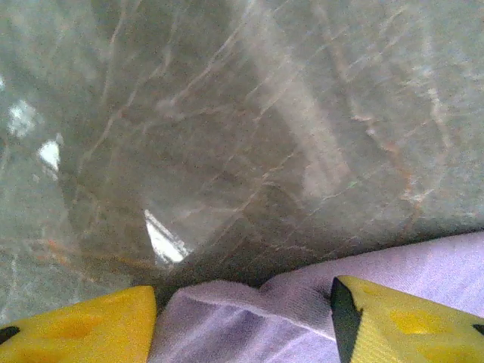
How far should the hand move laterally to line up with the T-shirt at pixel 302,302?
Right 2.1 centimetres
